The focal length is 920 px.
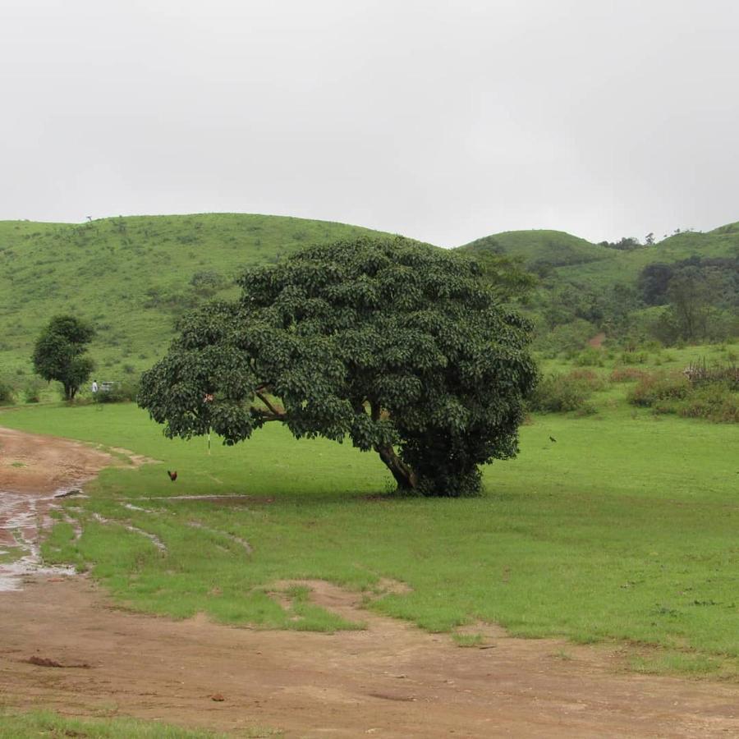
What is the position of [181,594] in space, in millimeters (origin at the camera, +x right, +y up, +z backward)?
(-3103, -3714, -15156)

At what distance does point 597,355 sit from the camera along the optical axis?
2405 inches

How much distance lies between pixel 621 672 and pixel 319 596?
5957 mm

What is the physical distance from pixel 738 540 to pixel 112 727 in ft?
49.0

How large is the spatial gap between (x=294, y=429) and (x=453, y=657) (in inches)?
505

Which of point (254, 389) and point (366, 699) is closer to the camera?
point (366, 699)

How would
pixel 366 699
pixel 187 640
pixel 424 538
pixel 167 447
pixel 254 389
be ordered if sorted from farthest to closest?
pixel 167 447
pixel 254 389
pixel 424 538
pixel 187 640
pixel 366 699

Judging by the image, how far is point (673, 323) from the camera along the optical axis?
78875mm

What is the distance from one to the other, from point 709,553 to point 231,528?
10466 mm

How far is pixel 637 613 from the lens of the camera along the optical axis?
1292 centimetres

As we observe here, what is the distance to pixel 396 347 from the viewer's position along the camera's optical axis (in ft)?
79.3

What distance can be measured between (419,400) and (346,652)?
44.9 feet

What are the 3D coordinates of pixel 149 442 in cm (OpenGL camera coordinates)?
(-1053, -347, -4378)

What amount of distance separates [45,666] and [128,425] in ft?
133

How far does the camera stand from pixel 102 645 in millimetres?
11758

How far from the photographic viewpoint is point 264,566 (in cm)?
1719

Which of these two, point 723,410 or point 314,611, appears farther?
point 723,410

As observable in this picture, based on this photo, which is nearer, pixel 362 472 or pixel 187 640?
pixel 187 640

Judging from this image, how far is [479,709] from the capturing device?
888 cm

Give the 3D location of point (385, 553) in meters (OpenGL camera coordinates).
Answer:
(0.32, -3.66, -18.22)

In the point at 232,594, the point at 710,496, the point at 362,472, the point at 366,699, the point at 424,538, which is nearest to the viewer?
the point at 366,699

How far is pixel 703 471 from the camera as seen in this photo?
33281mm

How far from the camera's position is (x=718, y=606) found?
43.0 feet
